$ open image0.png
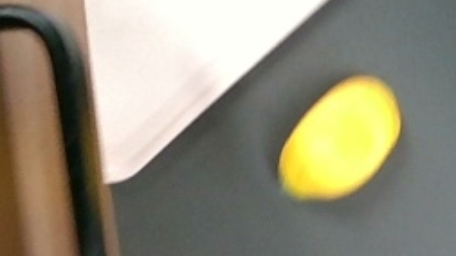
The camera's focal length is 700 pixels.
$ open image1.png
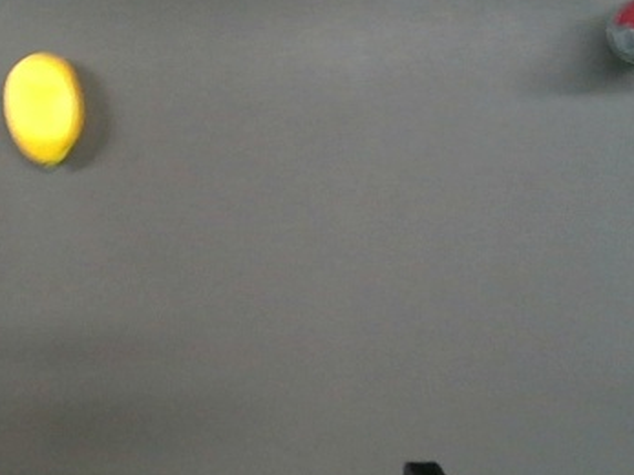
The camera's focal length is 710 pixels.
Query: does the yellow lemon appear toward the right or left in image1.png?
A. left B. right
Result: A
